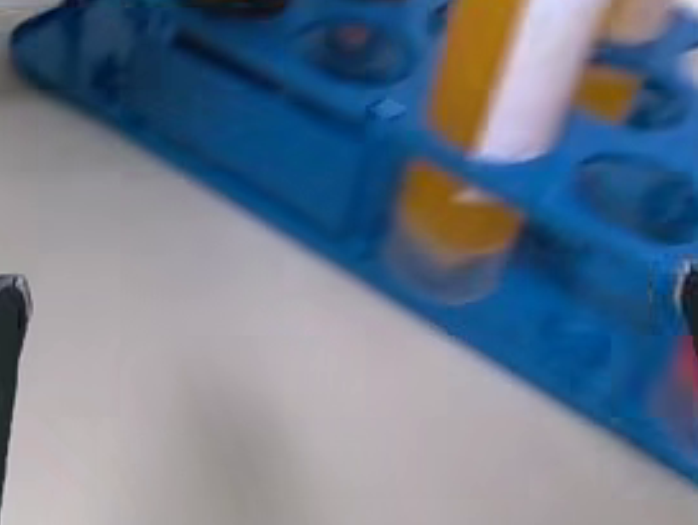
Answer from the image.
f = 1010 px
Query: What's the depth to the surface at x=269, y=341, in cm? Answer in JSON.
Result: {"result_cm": 22}
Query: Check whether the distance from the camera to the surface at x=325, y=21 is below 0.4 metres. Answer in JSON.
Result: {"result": true}
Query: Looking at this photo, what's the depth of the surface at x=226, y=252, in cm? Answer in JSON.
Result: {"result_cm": 23}
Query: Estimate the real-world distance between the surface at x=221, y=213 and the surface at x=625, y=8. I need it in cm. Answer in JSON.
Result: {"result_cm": 10}
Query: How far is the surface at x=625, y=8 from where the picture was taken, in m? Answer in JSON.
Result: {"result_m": 0.24}
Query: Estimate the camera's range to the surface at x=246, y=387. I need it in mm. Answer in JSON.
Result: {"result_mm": 207}
